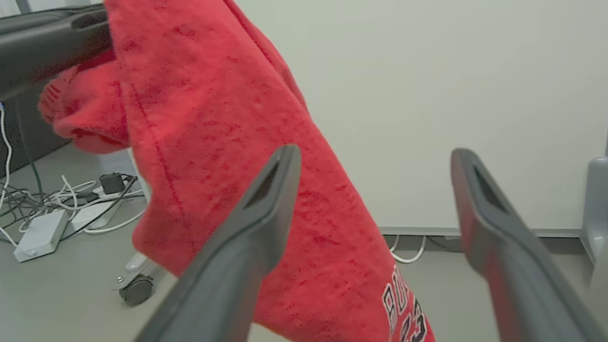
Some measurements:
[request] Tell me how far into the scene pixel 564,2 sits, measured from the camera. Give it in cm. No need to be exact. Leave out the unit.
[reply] 51
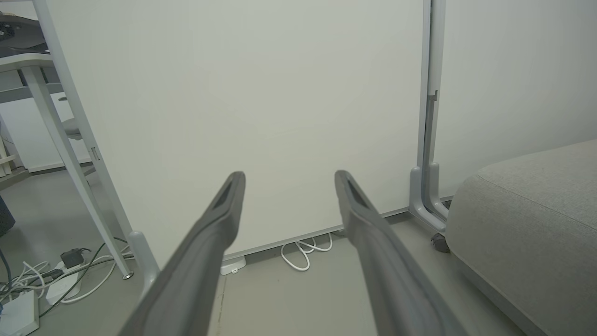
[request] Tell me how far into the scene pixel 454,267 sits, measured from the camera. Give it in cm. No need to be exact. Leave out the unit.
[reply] 68
